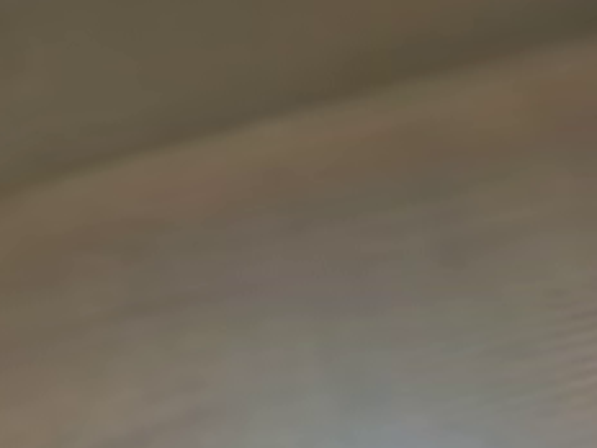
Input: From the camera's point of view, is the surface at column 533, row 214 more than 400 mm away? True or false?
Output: true
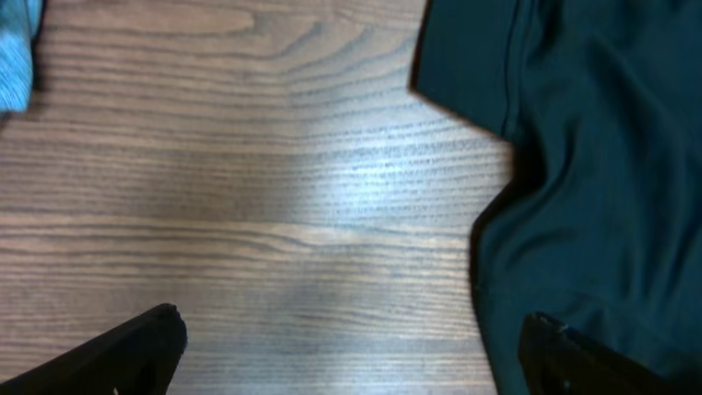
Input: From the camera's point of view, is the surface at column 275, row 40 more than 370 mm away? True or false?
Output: false
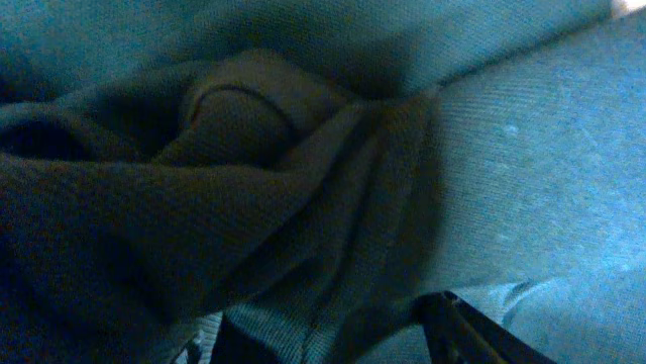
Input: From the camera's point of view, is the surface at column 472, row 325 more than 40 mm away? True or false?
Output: true
